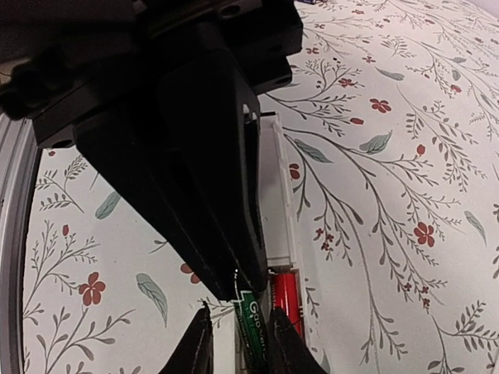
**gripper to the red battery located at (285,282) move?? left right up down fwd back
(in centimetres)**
right by 1.8 centimeters, up by 0.4 centimeters and forward by 1.4 centimeters

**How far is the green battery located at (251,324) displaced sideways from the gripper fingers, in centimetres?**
right by 0.4 centimeters

